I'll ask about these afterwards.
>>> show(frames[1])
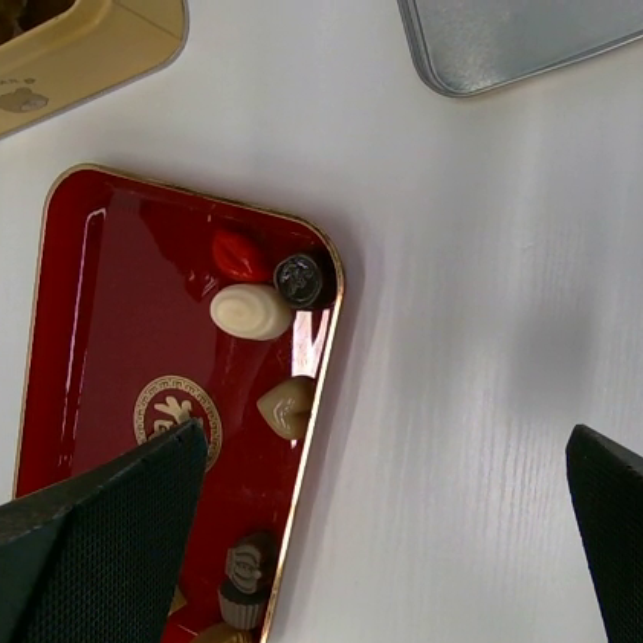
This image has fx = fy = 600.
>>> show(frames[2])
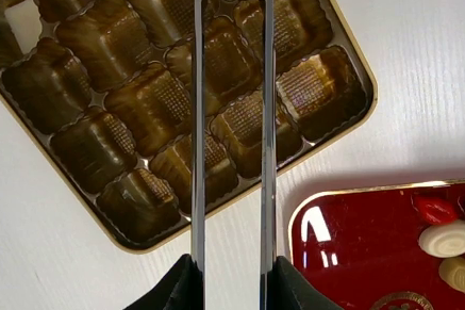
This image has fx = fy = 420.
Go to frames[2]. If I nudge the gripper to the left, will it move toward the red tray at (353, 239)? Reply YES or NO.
NO
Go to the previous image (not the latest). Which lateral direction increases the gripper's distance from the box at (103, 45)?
Right
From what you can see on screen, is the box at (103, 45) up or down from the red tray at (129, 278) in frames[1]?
Up
